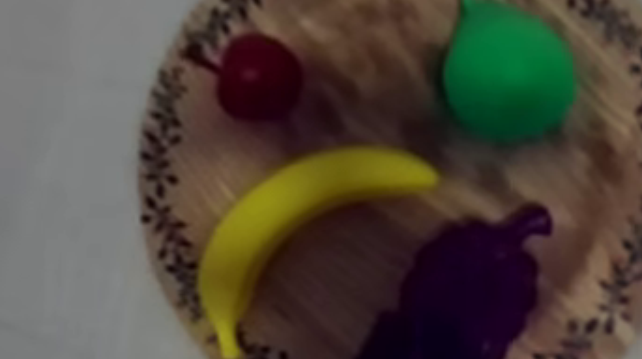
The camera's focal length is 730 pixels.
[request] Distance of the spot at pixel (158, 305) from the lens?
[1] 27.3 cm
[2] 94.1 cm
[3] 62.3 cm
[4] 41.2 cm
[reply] 4
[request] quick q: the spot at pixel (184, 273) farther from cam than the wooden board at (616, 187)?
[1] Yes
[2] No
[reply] 1
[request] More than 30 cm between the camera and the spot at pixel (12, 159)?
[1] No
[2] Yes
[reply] 2
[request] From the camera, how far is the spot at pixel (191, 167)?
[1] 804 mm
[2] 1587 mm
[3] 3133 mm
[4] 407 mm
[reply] 4
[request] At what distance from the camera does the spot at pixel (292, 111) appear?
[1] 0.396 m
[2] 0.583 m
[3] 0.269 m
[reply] 1
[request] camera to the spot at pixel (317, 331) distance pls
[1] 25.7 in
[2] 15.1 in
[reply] 2
